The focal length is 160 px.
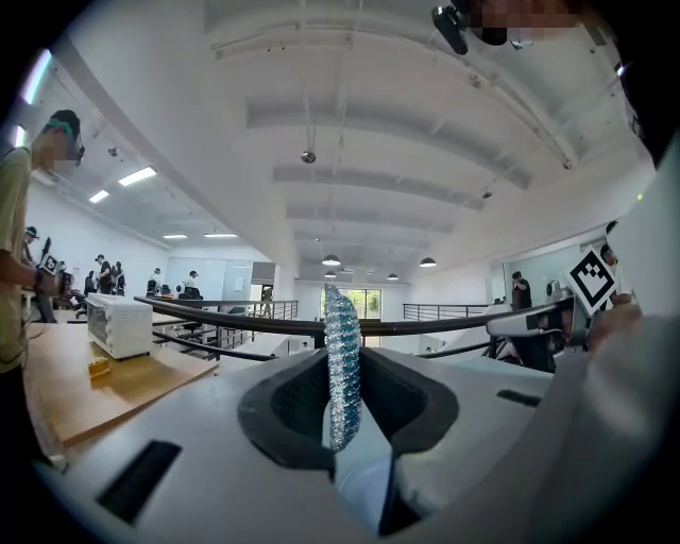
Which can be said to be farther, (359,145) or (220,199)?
(359,145)

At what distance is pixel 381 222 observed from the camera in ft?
15.41

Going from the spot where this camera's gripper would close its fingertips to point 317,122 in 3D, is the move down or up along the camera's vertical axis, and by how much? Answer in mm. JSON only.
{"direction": "up", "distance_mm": 2249}

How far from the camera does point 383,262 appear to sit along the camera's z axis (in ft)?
23.79

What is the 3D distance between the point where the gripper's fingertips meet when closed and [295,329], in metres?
0.83

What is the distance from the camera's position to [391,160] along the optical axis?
2766mm

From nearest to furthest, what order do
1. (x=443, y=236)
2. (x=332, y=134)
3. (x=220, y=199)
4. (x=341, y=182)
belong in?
(x=220, y=199), (x=332, y=134), (x=341, y=182), (x=443, y=236)

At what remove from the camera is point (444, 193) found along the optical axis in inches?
141.70

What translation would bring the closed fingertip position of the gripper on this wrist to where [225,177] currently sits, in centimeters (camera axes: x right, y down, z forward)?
(-161.6, -134.8, 165.6)

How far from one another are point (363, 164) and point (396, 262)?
5.10m

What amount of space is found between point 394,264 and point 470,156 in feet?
17.86

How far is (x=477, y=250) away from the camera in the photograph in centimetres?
424.4

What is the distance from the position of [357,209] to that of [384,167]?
1.56m

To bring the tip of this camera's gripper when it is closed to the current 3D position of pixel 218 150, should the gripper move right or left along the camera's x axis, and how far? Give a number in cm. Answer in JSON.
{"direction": "left", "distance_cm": 155.5}

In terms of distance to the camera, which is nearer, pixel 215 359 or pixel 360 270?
pixel 215 359

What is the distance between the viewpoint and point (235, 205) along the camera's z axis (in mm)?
2157

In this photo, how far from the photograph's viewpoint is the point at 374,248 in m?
6.20

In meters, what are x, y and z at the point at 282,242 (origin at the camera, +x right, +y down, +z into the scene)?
(-1.797, -0.852, 4.658)

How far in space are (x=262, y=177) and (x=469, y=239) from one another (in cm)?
621.6

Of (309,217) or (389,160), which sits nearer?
(389,160)

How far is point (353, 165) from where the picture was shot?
2973mm

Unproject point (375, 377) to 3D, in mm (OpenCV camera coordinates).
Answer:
(19, 60, 79)

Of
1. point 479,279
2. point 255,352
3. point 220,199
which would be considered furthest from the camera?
point 479,279

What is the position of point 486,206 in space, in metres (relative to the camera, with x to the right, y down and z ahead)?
(4.458, -1.986, 3.772)

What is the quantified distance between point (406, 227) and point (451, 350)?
15.081 feet

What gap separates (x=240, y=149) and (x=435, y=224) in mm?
5555

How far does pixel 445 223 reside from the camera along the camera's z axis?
4755 mm
